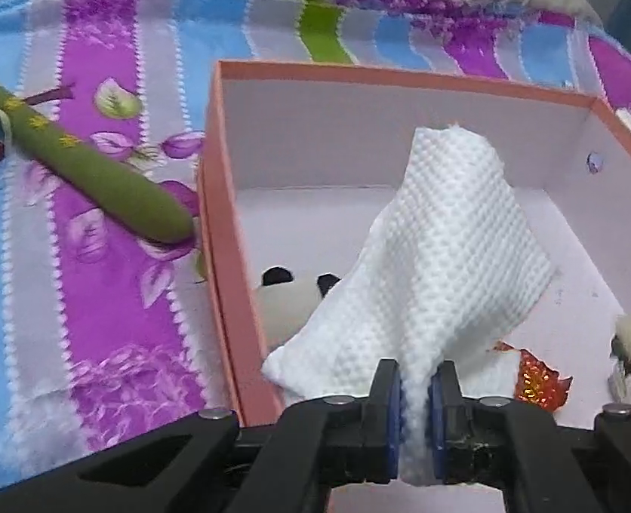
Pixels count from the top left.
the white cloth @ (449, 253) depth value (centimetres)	15.9
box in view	Yes
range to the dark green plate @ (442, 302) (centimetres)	Dark green plate not found
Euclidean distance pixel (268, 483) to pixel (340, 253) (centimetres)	34.6
